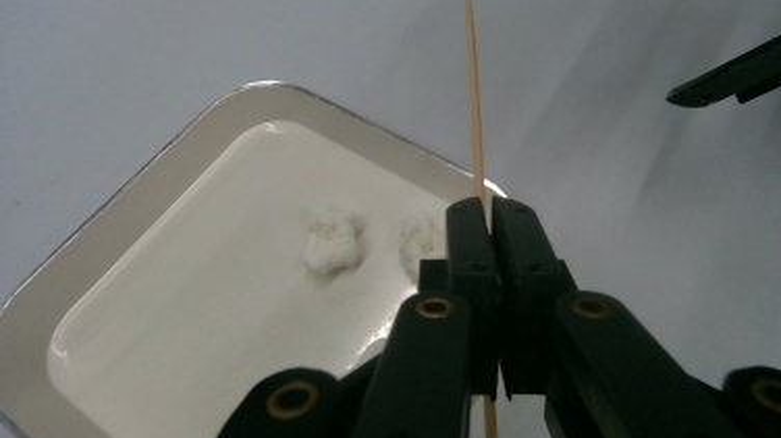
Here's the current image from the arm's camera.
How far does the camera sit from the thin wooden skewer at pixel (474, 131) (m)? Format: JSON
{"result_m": 0.199}
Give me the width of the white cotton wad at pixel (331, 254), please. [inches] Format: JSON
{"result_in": 0.8}
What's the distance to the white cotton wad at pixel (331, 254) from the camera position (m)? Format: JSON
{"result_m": 0.167}
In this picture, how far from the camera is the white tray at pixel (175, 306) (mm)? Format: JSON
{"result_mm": 168}
